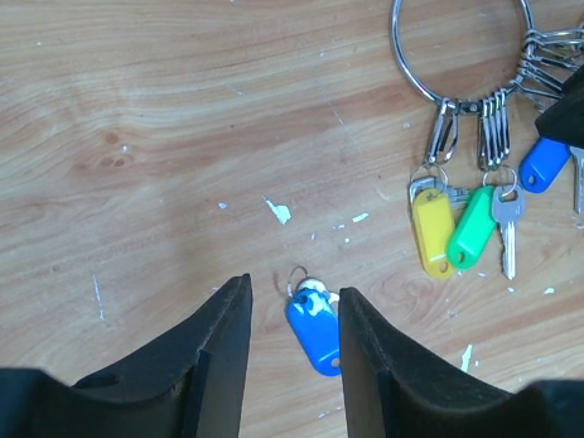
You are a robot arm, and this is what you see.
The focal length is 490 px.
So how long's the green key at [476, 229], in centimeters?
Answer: I make the green key at [476, 229] about 4.4 cm.
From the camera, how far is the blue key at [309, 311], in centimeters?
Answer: I'd estimate 24.6 cm.
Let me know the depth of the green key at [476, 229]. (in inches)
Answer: That's 10.4 in.
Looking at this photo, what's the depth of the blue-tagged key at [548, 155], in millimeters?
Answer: About 274 mm from the camera.
